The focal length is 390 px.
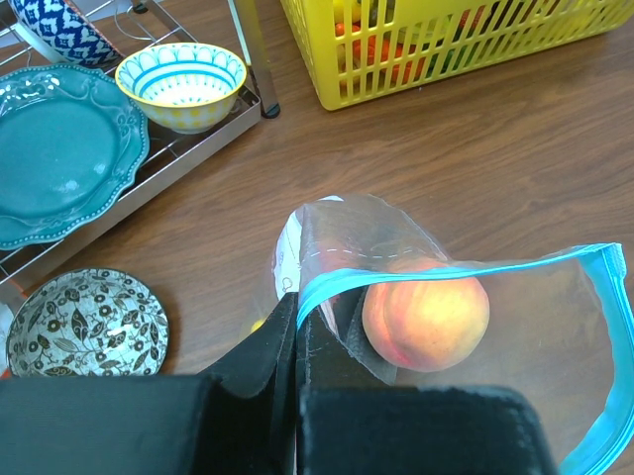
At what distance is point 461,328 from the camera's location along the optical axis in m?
0.223

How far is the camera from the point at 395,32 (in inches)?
14.46

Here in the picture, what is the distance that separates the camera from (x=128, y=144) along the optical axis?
37.6 cm

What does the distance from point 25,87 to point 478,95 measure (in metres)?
0.493

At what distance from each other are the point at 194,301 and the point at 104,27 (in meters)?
0.393

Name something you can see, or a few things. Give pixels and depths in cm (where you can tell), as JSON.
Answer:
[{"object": "zipper", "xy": [396, 275]}, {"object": "bag", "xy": [367, 228]}, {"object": "peach", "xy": [426, 312], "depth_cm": 22.6}]

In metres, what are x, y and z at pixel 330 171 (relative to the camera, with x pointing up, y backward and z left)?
(0.075, -0.422, -0.008)

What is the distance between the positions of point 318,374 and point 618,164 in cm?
47.2

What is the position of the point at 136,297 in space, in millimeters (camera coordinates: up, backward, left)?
(-53, -355, 173)

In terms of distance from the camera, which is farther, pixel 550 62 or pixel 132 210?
pixel 550 62

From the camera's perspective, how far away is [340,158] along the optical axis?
0.427m

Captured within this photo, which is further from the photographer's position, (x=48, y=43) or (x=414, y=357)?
(x=48, y=43)

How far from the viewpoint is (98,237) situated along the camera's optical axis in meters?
0.369

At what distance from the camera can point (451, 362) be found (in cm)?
23.1

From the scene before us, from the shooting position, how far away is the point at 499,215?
0.397m

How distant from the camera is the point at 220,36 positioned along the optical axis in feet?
1.626

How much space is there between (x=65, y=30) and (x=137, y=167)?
0.151m

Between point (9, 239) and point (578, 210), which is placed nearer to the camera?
point (9, 239)
